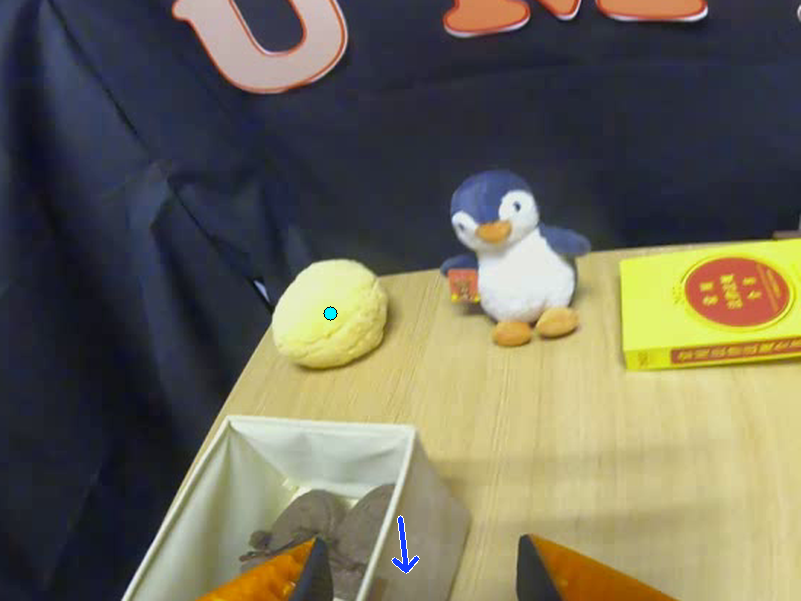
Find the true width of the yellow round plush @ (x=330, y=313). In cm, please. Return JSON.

{"estimate_cm": 14.9}

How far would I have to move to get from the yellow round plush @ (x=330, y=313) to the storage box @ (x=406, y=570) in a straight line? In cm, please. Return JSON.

{"estimate_cm": 38.9}

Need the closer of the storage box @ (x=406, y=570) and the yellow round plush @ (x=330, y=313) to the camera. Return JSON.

{"estimate": "storage box"}

